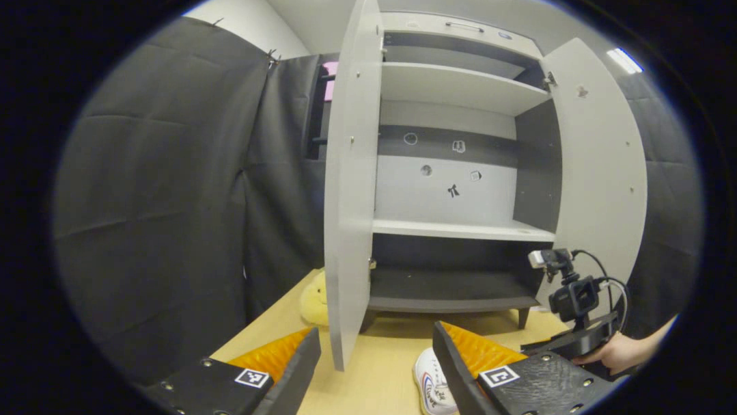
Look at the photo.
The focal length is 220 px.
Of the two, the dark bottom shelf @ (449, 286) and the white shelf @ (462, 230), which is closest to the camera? the white shelf
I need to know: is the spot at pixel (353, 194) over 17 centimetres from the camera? yes
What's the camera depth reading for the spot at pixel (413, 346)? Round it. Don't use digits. forty-one centimetres
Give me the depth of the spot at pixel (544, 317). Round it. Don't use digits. forty-three centimetres
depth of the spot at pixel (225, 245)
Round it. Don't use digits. seventy-eight centimetres
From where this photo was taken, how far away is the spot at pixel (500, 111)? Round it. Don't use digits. sixty centimetres
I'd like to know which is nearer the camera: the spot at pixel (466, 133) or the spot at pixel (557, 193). the spot at pixel (557, 193)
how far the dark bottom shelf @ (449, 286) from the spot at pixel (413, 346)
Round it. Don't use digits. twenty centimetres
